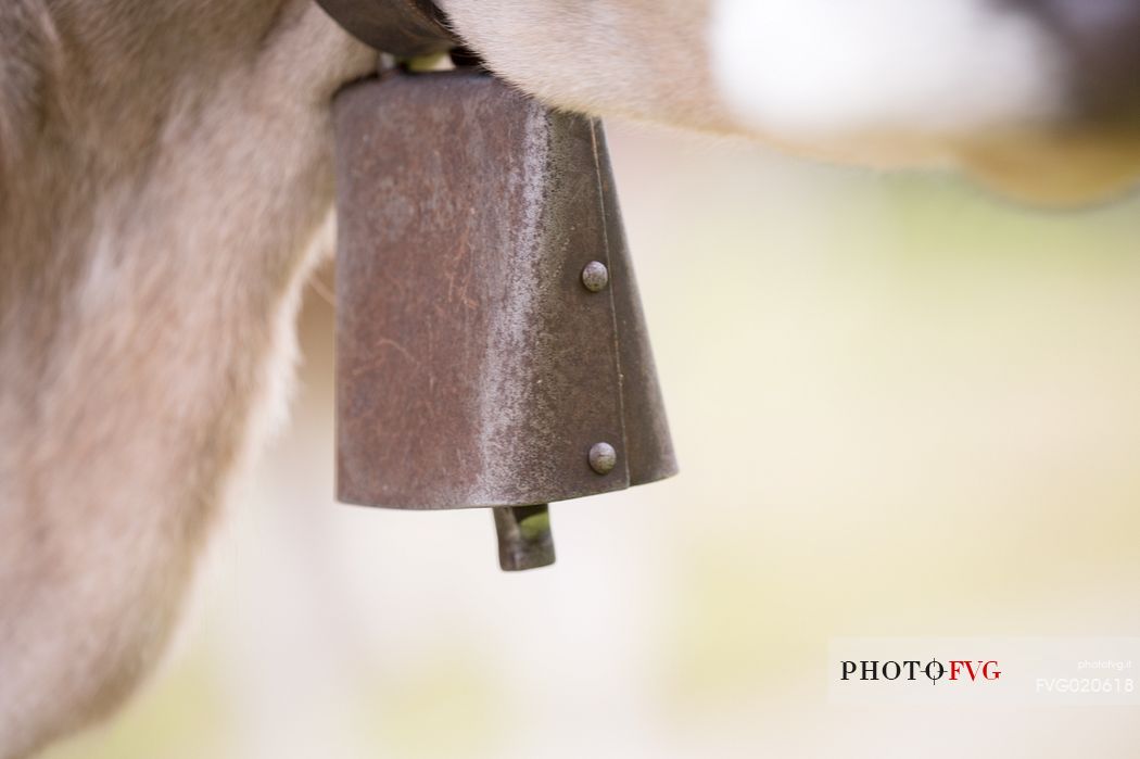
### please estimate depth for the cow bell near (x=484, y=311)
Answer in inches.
~21.4 inches

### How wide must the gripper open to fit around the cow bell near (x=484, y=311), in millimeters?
~96 millimeters

